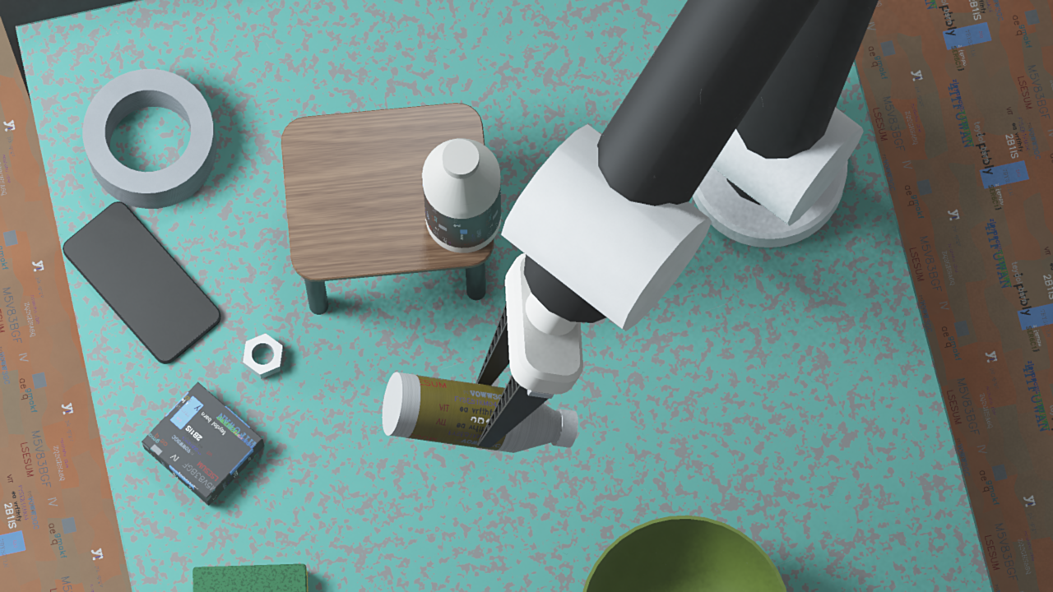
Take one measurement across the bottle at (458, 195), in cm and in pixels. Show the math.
Physical span ≈ 6.3 cm
Edges: (424, 195), (500, 195)
Apparent span = 500 - 424 = 76 px
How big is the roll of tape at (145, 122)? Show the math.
Physical span ≈ 12.3 cm
Edges: (134, 70), (164, 206)
Apparent span = sqrt((164 - 134)^2 + (206 - 70)^2) = 139 px
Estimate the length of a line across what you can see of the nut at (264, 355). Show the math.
Physical span ≈ 3.7 cm
Edges: (243, 364), (282, 348)
Apparent span = sqrt((282 - 243)^2 + (364 - 348)^2) = 42 px
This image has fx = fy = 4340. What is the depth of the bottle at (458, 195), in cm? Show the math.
Depth = focal length * physical span / apparent span = 4340 * 6.3 / 76 = 359.8 cm
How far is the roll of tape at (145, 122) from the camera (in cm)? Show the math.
Depth = focal length * physical span / apparent span = 4340 * 12.3 / 139 = 384.0 cm
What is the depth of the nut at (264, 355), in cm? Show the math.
Depth = focal length * physical span / apparent span = 4340 * 3.7 / 42 = 382.3 cm
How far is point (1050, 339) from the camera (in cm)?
455.5
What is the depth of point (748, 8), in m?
3.141
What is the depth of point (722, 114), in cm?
316.9
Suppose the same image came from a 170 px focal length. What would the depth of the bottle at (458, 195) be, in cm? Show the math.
Depth = focal length * physical span / apparent span = 170 * 6.3 / 76 = 14.1 cm
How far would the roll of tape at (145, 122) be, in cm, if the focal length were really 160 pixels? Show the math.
Depth = focal length * physical span / apparent span = 160 * 12.3 / 139 = 14.2 cm
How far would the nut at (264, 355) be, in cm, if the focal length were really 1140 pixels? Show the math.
Depth = focal length * physical span / apparent span = 1140 * 3.7 / 42 = 100.4 cm
